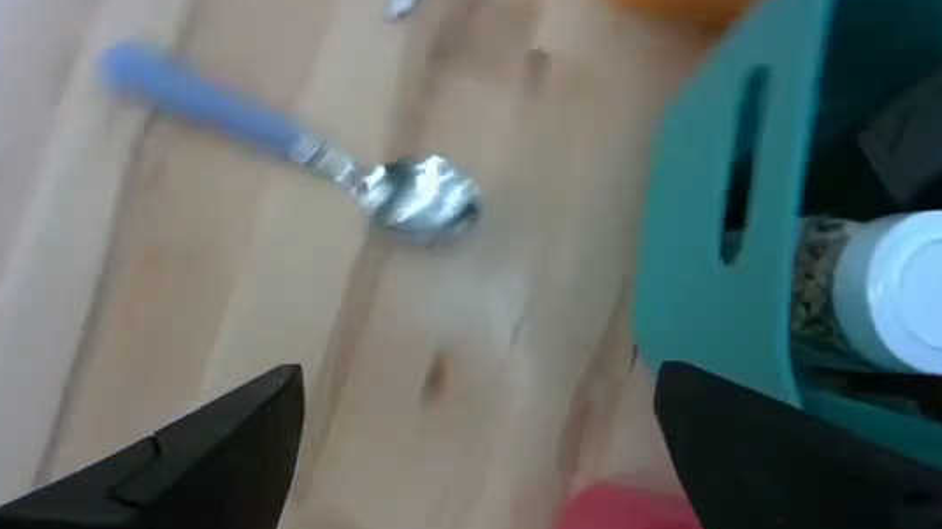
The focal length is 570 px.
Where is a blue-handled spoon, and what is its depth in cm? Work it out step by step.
Position in the image: (304, 141)
Edge pixels: (116, 44), (472, 222)
Size in the image = sqrt((472 - 116)^2 + (222 - 44)^2) = 398 px
True size ≈ 16.1 cm
Depth = focal length * true size / size in the image = 570 * 16.1 / 398 = 23.1 cm
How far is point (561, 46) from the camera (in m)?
0.250
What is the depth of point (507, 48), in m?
0.247
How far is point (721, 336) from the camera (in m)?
0.156
